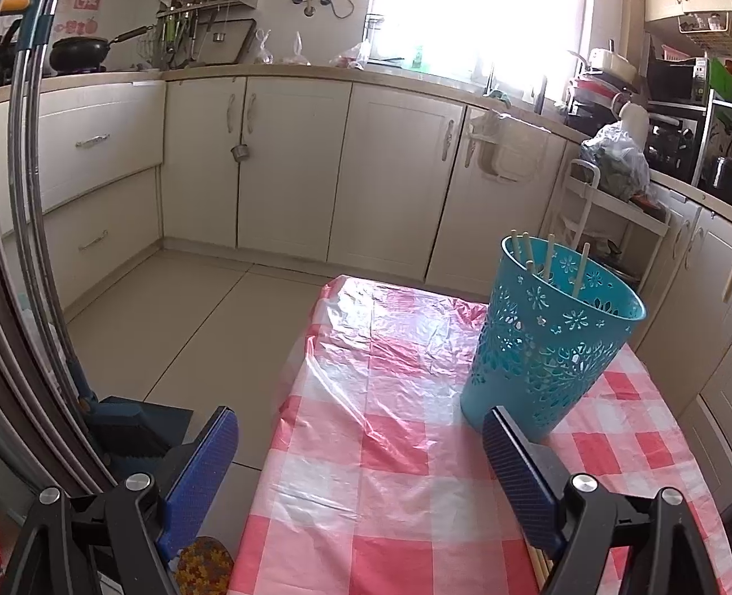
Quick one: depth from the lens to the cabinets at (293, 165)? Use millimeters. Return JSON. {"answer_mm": 1128}
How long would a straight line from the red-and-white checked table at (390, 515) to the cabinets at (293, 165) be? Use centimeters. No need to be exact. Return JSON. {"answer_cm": 114}
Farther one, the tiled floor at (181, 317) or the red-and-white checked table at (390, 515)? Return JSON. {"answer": "tiled floor"}
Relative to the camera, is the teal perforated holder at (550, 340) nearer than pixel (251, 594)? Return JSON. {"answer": false}
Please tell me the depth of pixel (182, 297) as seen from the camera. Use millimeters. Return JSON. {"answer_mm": 1095}
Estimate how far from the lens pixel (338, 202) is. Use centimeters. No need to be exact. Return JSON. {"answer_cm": 118}
